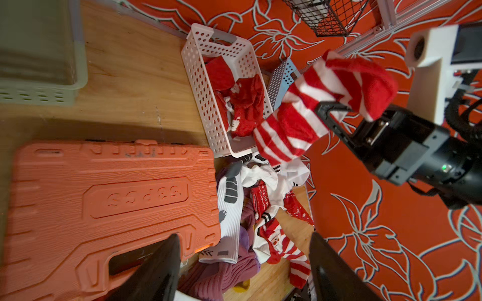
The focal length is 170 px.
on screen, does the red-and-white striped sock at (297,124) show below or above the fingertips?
above
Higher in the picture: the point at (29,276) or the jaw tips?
the jaw tips
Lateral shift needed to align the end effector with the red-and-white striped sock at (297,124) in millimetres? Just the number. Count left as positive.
-72
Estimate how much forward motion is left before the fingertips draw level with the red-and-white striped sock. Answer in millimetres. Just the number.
150
